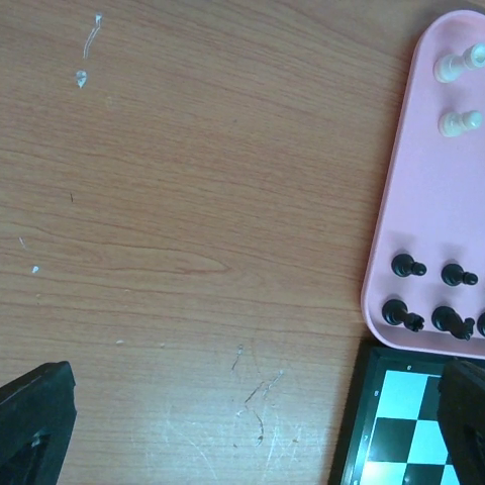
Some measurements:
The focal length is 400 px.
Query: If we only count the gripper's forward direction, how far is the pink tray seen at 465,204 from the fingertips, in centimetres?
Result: Approx. 18.8 centimetres.
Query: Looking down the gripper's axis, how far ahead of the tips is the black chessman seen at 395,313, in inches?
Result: Approx. 5.8 inches.
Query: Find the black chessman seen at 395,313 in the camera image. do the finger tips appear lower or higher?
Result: Lower.
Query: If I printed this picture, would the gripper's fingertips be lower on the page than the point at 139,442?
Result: No.
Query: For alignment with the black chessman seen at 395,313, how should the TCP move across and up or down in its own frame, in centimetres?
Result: Right 9.2 centimetres, down 8.0 centimetres.
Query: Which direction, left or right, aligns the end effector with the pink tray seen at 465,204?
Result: Right.
